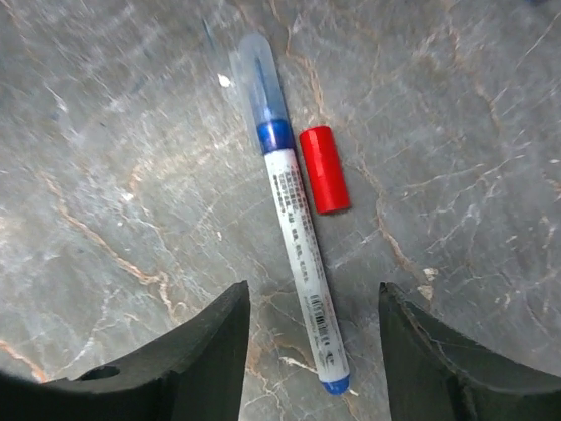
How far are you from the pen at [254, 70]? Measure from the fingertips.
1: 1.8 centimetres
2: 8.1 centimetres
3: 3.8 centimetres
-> 2: 8.1 centimetres
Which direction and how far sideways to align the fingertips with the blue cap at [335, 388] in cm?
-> Right 0.7 centimetres
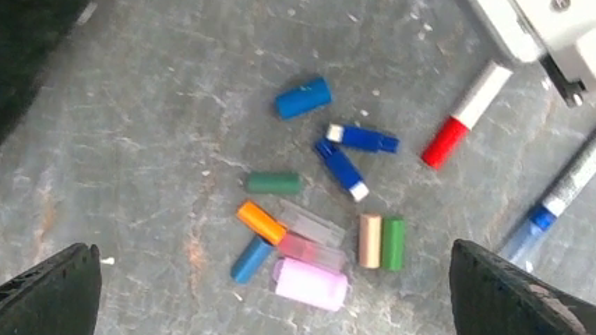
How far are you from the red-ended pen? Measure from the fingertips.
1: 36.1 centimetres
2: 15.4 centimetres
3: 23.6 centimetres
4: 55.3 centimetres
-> 3: 23.6 centimetres
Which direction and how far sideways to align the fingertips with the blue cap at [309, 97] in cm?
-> Right 2.0 centimetres
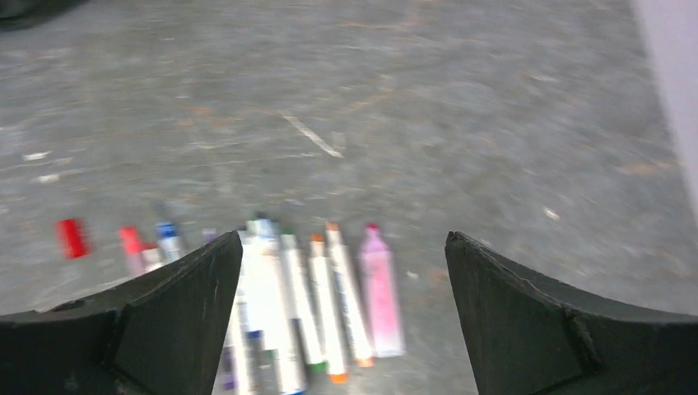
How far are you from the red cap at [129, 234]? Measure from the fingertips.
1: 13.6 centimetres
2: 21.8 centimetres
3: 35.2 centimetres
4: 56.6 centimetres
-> 2: 21.8 centimetres
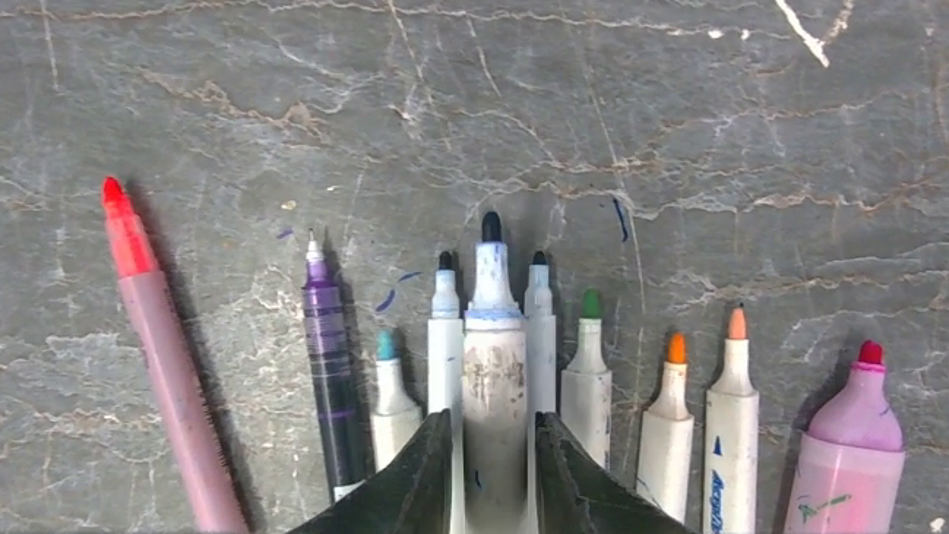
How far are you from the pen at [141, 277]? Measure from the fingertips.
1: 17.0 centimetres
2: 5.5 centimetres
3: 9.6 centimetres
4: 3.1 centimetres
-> 3: 9.6 centimetres
